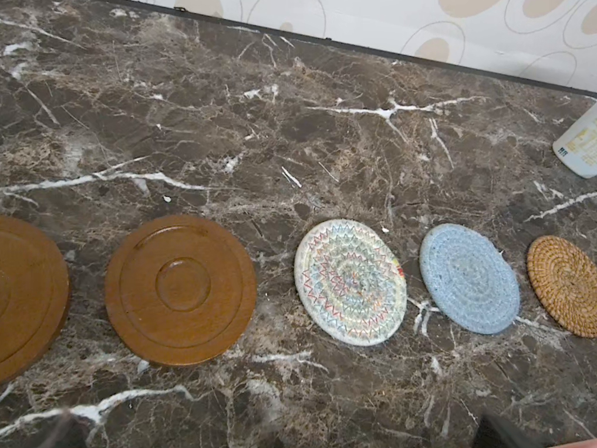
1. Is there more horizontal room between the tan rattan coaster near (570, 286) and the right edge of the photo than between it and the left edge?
no
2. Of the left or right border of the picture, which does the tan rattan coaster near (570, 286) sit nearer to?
right
